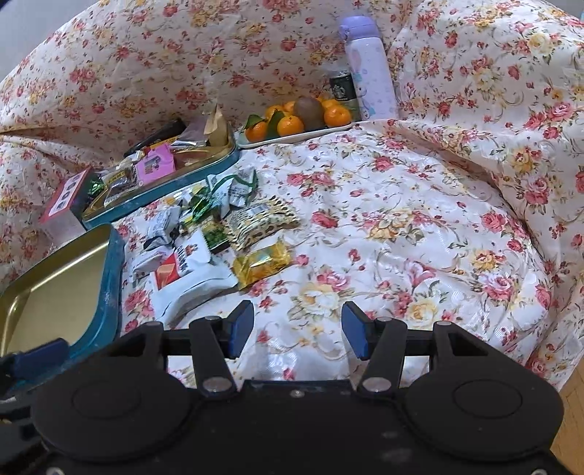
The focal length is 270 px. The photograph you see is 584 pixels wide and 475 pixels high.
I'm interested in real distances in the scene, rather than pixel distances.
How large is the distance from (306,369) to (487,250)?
0.592 feet

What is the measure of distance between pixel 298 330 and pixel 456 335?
0.424ft

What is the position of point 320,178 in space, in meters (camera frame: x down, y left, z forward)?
(-0.072, -0.025, 0.320)

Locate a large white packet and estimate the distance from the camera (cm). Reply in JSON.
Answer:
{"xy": [193, 277], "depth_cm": 22.2}

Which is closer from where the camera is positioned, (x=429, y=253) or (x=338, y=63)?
(x=429, y=253)

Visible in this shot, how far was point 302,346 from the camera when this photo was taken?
0.178m

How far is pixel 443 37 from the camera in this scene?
0.253 m

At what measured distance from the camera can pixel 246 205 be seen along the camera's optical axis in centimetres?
30.8

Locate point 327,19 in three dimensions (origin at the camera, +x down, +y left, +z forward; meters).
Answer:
(-0.376, -0.049, 0.350)

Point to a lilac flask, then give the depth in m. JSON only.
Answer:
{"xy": [369, 65], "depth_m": 0.351}

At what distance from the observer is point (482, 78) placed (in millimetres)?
212

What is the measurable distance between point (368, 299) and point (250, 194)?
0.189m

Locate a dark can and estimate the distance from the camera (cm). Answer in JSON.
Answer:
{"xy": [341, 87], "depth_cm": 42.0}

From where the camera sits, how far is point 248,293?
227 mm

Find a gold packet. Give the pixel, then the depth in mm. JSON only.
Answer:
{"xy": [261, 264], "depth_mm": 226}

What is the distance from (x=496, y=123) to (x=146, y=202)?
48.4 cm

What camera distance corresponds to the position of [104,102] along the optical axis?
0.371 m

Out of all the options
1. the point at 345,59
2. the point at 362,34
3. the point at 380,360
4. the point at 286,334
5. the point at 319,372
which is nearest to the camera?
the point at 380,360

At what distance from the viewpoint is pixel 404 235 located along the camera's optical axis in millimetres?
233

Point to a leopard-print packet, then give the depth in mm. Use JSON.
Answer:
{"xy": [261, 219], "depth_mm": 261}

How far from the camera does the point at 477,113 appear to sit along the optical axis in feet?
0.815

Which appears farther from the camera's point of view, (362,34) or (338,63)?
(338,63)
